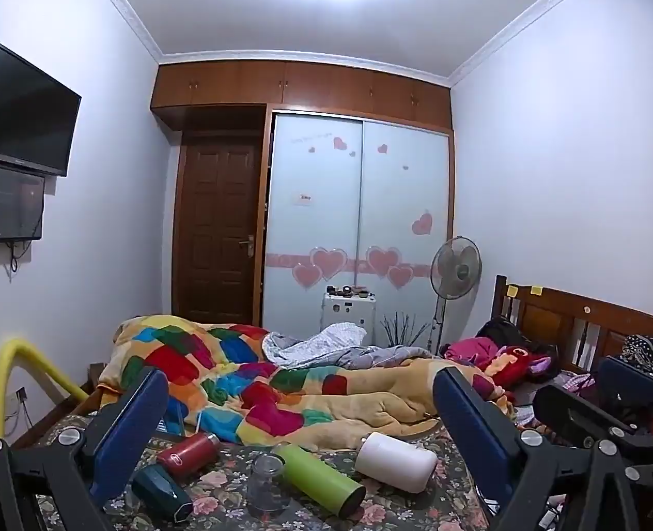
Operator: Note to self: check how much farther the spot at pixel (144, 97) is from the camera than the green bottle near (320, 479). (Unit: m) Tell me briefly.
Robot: About 1.57 meters.
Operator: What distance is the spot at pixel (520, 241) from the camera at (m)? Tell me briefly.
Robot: Depth: 1.64 meters.
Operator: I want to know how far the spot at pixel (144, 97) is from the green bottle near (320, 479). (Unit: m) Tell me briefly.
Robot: Estimated: 2.72 meters.
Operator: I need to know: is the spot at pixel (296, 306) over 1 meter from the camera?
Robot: Yes
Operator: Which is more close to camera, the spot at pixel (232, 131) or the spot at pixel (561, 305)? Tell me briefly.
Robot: The spot at pixel (561, 305), it seems.
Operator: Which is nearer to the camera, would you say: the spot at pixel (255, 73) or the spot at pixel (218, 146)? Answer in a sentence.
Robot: The closer one is the spot at pixel (255, 73).
